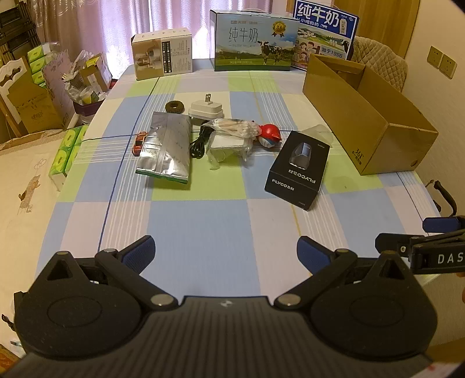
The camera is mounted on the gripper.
Width of the silver foil pouch greater than 13 centimeters?
A) Yes B) No
Answer: B
How do the silver foil pouch and the small orange toy car compare, which is closer to the camera?
A) the silver foil pouch B) the small orange toy car
Answer: A
